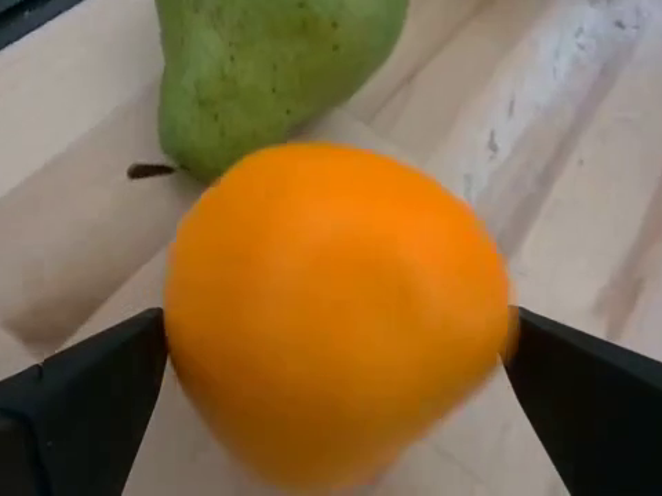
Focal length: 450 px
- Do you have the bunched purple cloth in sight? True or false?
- false
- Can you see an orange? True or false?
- true
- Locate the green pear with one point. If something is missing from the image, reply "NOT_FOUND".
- x=273, y=69
